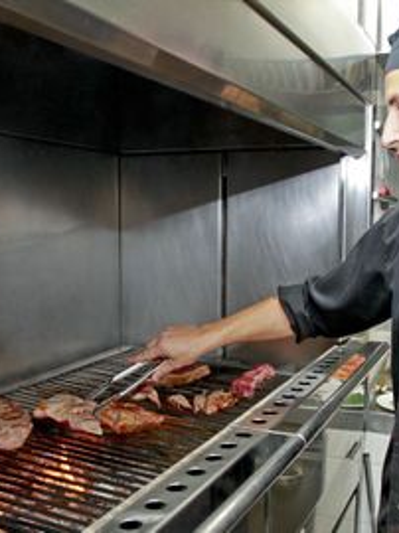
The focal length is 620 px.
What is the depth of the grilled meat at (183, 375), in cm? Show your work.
Endpoints: (156, 386), (209, 366)
Physical span ≈ 15.2 cm
Span in pixels = √((209 - 156)² + (386 - 366)²) = 57 px
Depth = focal length · physical span / span in pixels = 620 · 15.2 / 57 = 165.3 cm
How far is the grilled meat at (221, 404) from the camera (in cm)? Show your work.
Endpoints: (204, 412), (238, 398)
Physical span ≈ 8.4 cm
Span in pixels = √((238 - 204)² + (412 - 398)²) = 37 px
Depth = focal length · physical span / span in pixels = 620 · 8.4 / 37 = 140.8 cm
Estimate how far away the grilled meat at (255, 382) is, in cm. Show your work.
Endpoints: (235, 395), (269, 364)
Physical span ≈ 12.0 cm
Span in pixels = √((269 - 235)² + (395 - 364)²) = 46 px
Depth = focal length · physical span / span in pixels = 620 · 12.0 / 46 = 161.7 cm
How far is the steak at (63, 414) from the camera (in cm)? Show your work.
Endpoints: (32, 410), (103, 431)
Physical span ≈ 15.2 cm
Span in pixels = √((103 - 32)² + (431 - 410)²) = 74 px
Depth = focal length · physical span / span in pixels = 620 · 15.2 / 74 = 127.4 cm
